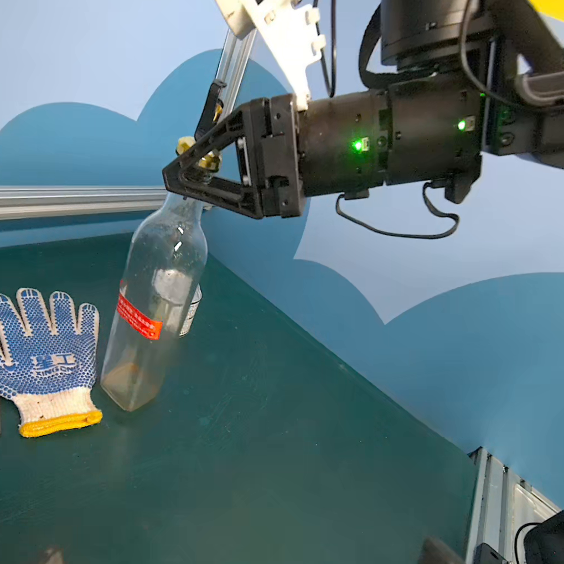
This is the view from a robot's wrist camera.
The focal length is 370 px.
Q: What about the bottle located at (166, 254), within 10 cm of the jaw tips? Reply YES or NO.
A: NO
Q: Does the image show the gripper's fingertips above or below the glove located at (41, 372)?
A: In the image, the gripper's fingertips are below the glove located at (41, 372).
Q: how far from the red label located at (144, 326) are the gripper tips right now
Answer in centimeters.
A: About 27.5 cm straight-line.
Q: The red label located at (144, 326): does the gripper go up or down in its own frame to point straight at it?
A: It's down in the gripper's frame.
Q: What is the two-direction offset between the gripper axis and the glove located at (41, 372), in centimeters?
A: Shift 20.8 cm to the left and 11.5 cm down.
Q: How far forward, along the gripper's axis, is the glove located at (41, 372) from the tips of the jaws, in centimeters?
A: The glove located at (41, 372) is 26.7 cm ahead.
